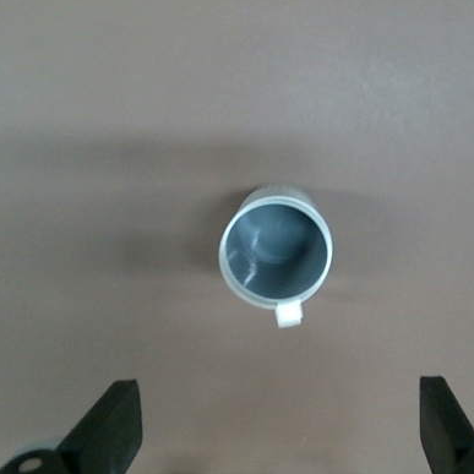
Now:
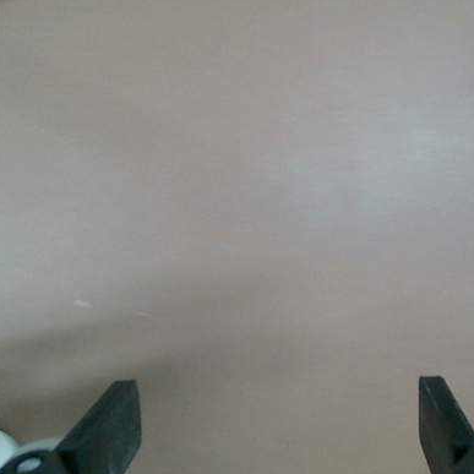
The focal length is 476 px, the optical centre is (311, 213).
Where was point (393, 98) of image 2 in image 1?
[195, 43]
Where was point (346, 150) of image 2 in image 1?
[119, 93]
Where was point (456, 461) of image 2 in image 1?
on the gripper
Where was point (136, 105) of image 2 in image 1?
out of view
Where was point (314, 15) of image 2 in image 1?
out of view
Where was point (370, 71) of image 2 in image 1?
out of view
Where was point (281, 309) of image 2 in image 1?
[7, 259]
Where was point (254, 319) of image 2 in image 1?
out of view
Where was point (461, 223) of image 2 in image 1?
[243, 219]
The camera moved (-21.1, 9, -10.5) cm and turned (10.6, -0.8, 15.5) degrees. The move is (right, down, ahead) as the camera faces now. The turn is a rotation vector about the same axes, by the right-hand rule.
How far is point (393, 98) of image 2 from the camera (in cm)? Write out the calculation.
Match in image 1: (195, 43)
Lens distortion: small
With the camera's turn undone = (195, 43) rotated by (-10.6, 0.8, -15.5) degrees = (179, 171)
Shift in x = 179 - 393 = -214 px
Pixels from centre = 179 - 311 = -132 px
Depth = (focal length * move right - pixels from centre * move ahead) / shift = (476 * (-21.1) - (-132) * (-10.5)) / (-214) = (-10043.6 - 1386) / (-214) = -11429.6 / (-214) = 53.4 cm
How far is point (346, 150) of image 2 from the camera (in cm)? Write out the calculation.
Match in image 1: (119, 93)
Lens distortion: small
With the camera's turn undone = (119, 93) rotated by (-10.6, 0.8, -15.5) degrees = (117, 236)
Shift in x = 117 - 346 = -229 px
Pixels from centre = 117 - 311 = -194 px
Depth = (focal length * move right - pixels from centre * move ahead) / shift = (476 * (-21.1) - (-194) * (-10.5)) / (-229) = (-10043.6 - 2037) / (-229) = -12080.6 / (-229) = 52.8 cm
